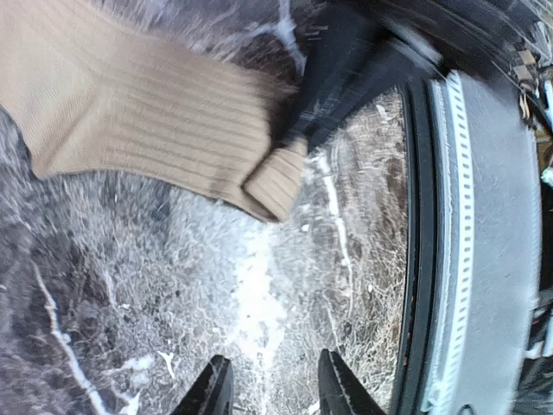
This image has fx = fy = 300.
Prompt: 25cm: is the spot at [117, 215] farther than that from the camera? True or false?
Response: False.

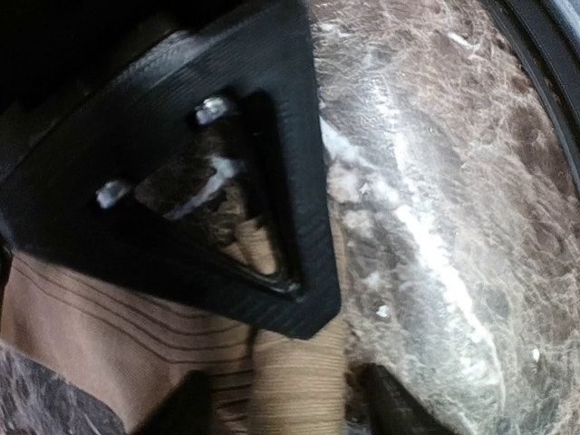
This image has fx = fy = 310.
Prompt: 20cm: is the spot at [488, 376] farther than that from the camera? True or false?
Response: False.

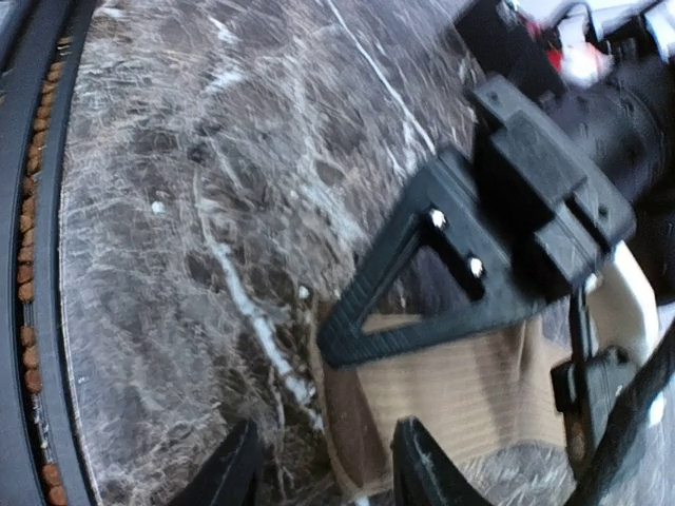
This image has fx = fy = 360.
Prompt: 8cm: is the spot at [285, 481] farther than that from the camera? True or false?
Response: True.

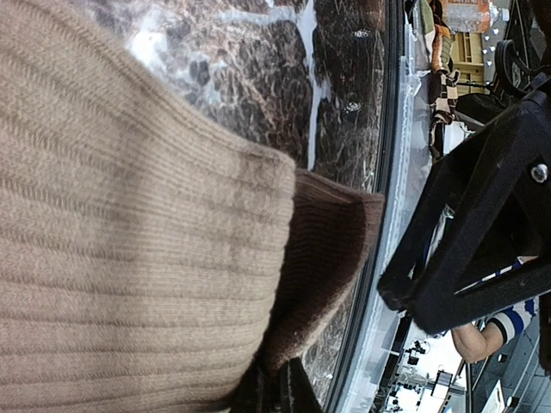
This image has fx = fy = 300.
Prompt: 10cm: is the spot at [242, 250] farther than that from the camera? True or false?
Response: False.

